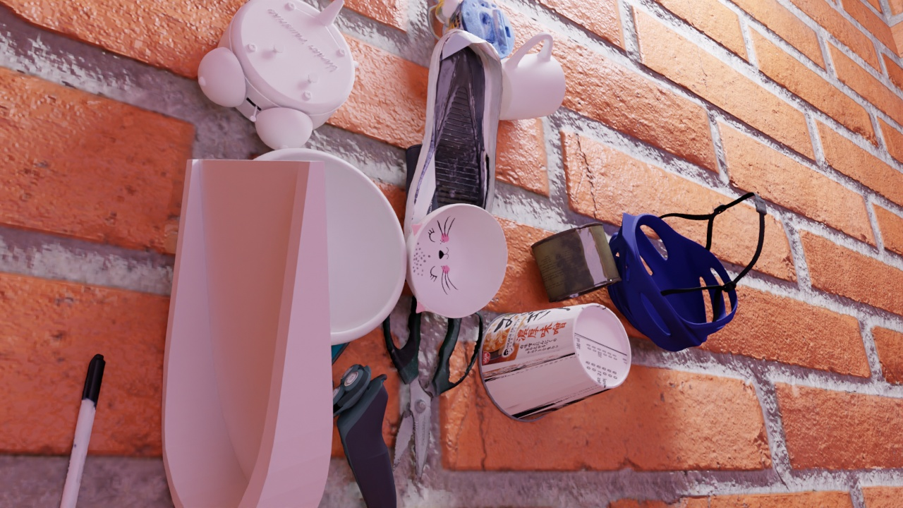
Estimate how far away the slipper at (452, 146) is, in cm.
71.3
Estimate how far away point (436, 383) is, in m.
0.646
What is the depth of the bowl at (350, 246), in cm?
57.5
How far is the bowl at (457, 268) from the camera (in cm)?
65.6
